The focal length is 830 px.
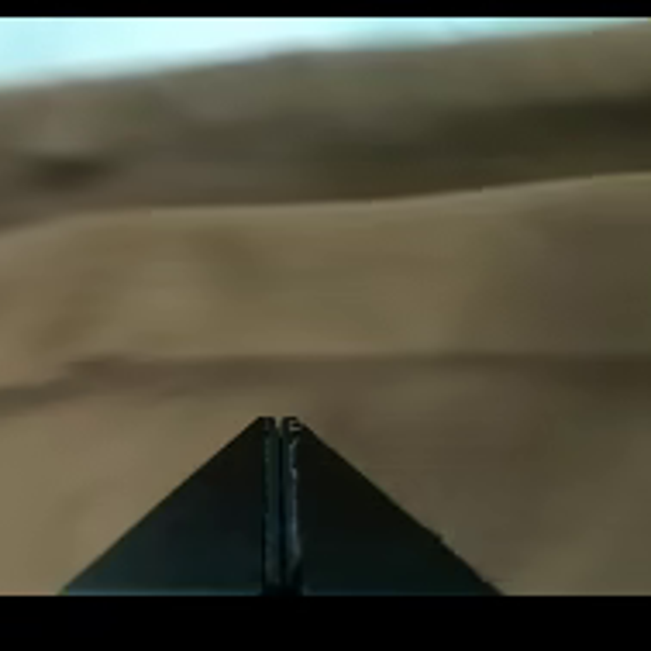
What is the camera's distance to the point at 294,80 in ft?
0.88

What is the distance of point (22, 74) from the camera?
0.730 feet

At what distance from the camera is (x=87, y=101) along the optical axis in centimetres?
23.3

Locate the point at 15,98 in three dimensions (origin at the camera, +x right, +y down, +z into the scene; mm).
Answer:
(-85, -62, 222)

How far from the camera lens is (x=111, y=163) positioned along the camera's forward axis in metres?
0.24

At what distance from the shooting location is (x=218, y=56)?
10.02 inches

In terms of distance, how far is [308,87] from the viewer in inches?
10.59

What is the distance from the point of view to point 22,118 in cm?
22.4

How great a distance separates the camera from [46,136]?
22.8cm

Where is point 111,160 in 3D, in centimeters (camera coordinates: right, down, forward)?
(-6.2, -4.8, 23.8)

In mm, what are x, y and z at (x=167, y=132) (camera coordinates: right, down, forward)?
(-47, -58, 246)

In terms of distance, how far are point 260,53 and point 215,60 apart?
0.02 metres

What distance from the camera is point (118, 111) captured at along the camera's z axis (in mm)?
238
